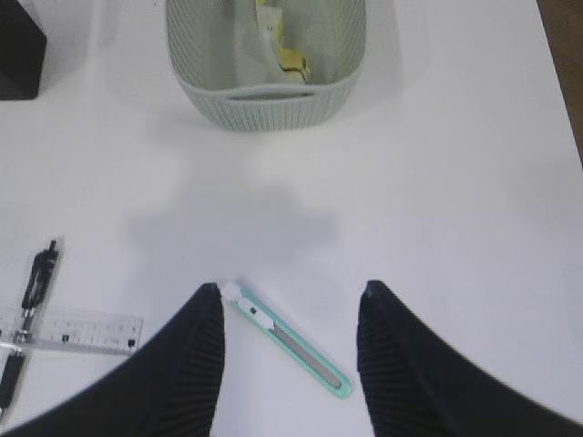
[request] Approach-axis distance from fingertips to the pen at (46, 259), please. Use millimetres.
[reply] Approximately 220 mm.
